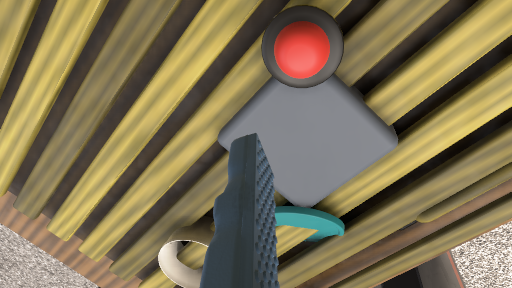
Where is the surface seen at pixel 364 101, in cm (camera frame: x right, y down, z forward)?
(10.8, -4.2, 33.0)

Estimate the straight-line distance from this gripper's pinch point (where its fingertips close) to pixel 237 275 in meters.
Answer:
0.07

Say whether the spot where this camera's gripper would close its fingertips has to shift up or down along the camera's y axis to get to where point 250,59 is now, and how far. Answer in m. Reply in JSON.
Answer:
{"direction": "up", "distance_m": 0.087}

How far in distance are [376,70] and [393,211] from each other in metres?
0.17

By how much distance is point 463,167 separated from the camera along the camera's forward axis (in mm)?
344

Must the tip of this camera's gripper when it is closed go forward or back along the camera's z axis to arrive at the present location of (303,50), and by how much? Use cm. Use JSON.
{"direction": "forward", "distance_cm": 12.8}

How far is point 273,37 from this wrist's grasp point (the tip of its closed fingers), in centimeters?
17.8

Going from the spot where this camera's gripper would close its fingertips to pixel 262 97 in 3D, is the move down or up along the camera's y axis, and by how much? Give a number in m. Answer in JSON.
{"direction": "up", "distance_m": 0.050}

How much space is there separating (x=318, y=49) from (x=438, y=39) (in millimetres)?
115

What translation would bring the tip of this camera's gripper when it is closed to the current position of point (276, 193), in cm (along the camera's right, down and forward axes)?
(2.0, 5.7, 26.8)

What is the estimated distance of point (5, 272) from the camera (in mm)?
2151

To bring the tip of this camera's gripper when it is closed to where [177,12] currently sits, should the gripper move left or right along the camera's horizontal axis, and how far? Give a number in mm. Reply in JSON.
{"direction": "left", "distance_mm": 85}

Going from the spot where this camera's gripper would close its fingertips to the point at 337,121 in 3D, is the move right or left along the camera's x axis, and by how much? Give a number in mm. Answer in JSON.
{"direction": "right", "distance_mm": 75}

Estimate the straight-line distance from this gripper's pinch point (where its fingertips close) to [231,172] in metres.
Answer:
0.03

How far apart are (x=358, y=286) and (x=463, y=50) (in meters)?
0.32

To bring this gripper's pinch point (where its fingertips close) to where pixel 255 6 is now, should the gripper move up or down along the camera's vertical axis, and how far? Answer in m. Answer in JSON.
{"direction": "up", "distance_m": 0.129}

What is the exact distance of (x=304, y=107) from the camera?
325 mm

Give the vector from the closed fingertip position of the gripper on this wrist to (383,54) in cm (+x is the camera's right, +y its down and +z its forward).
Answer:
(11.2, -8.5, 16.7)

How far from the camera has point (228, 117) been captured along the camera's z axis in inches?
14.35

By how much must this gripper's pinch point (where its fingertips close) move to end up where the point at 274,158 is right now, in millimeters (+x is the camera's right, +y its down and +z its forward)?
(16, 12, 223)
